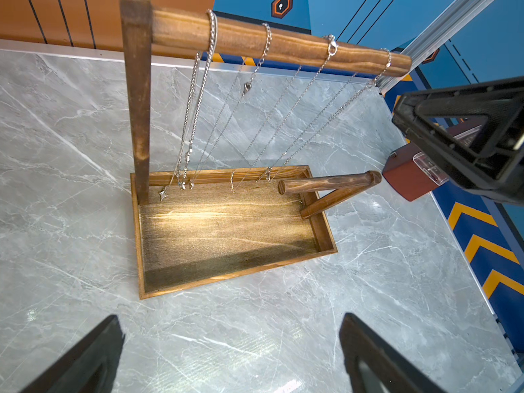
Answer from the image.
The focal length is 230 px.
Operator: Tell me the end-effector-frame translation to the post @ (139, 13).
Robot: 45 millimeters to the left, then 114 millimeters up, then 75 millimeters forward
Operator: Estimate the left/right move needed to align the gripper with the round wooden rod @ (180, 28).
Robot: 28 millimeters to the left
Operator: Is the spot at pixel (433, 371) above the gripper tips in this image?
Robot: No
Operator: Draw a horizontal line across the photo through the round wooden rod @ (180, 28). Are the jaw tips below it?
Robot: Yes
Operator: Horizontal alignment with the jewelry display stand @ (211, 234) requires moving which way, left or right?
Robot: Left
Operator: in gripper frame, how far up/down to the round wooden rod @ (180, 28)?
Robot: 109 millimeters up
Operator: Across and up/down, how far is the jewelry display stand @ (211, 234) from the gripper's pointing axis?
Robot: 31 millimeters to the left, then 113 millimeters down
